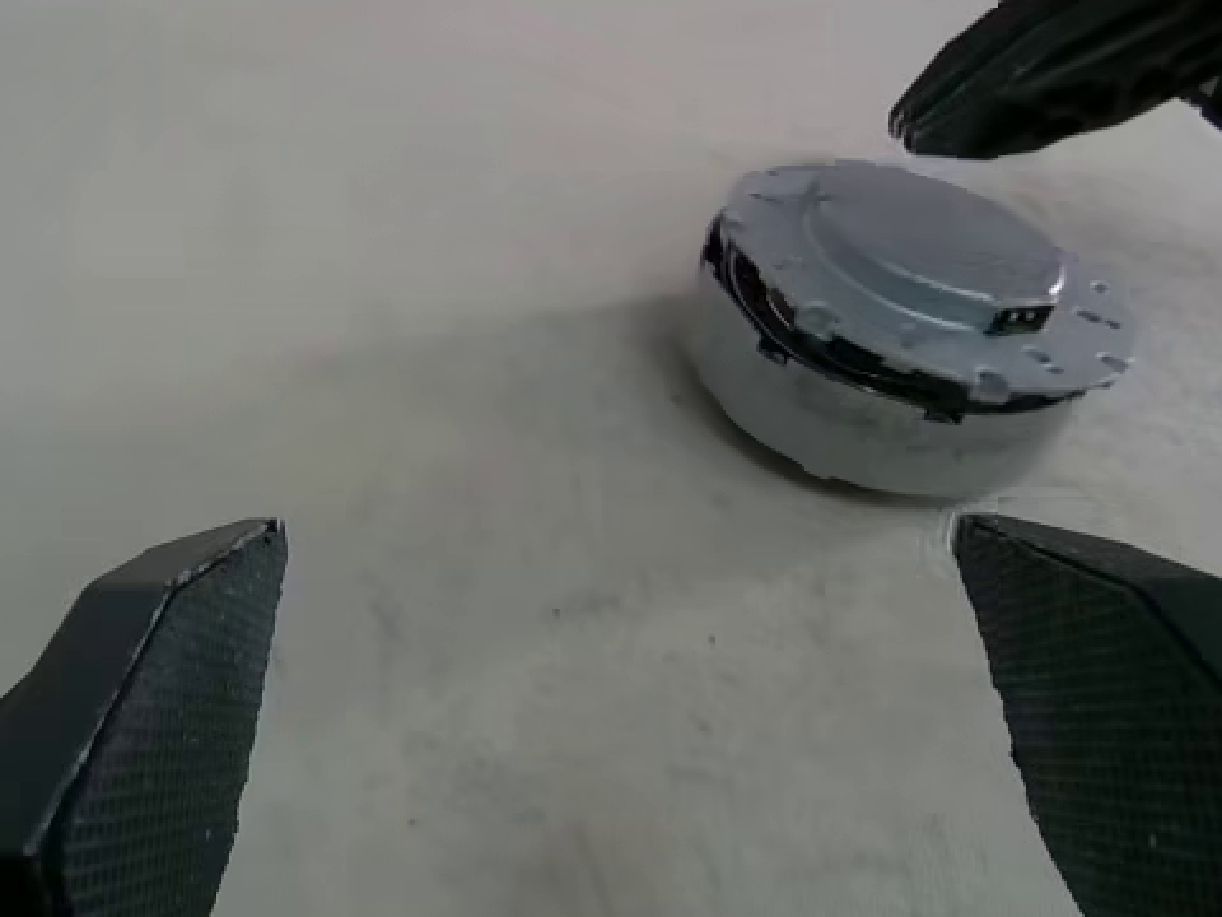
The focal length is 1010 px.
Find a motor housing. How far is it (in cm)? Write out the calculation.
Location: (815, 411)
Endpoints: (697, 264), (1079, 400)
Size in the image = sqrt((1079 - 697)**2 + (400 - 264)**2) = 405 px
Real size ~ 8.6 cm
Distance = focal length * real size / size in the image = 1010 * 8.6 / 405 = 21.4 cm
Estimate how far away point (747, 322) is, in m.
0.219
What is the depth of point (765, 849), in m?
0.166
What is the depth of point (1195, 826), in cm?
6.7
